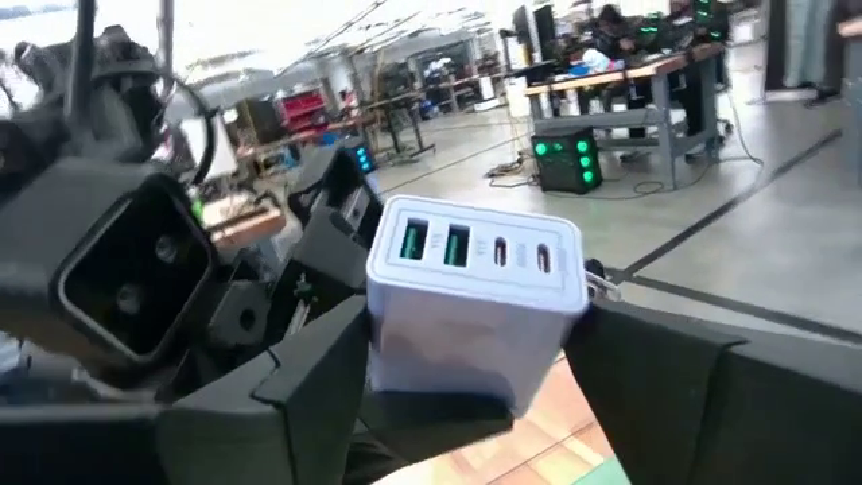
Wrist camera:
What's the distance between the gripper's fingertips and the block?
1.9 cm away.

